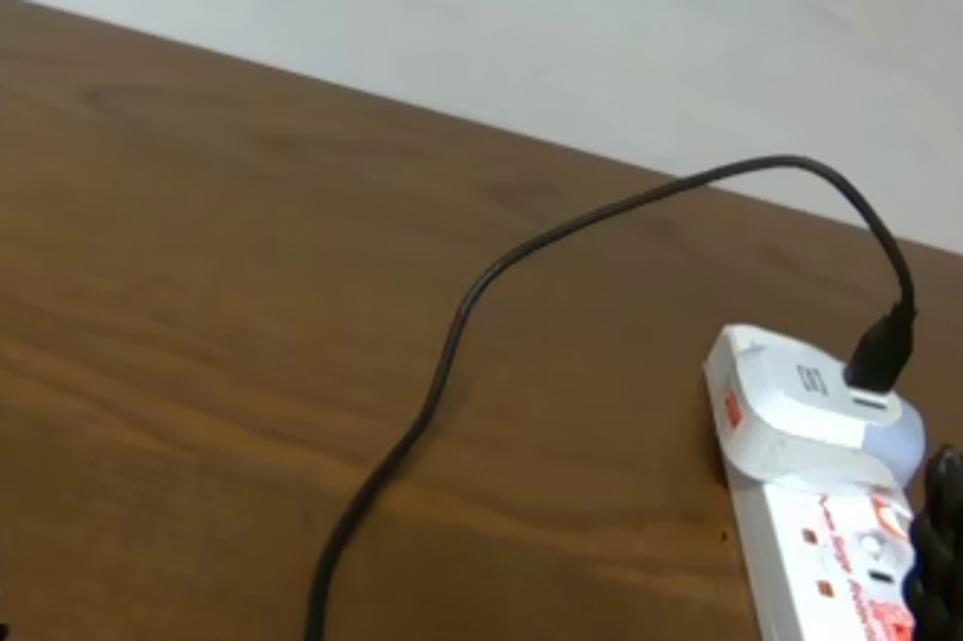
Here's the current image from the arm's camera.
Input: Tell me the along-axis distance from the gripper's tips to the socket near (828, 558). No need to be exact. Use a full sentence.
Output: The along-axis distance from the fingertips to the socket near (828, 558) works out to 16 cm.
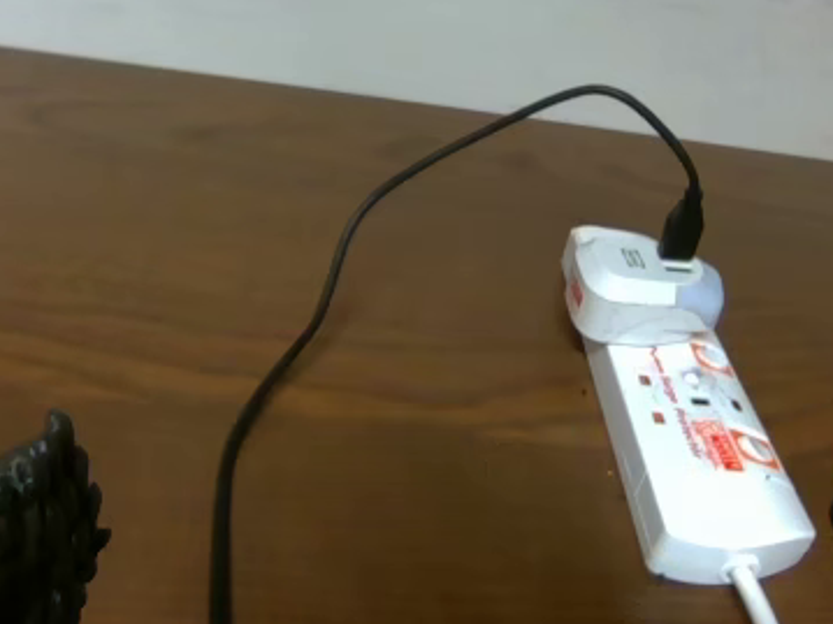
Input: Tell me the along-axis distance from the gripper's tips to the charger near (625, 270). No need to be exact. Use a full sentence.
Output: The along-axis distance from the fingertips to the charger near (625, 270) works out to 23 cm.
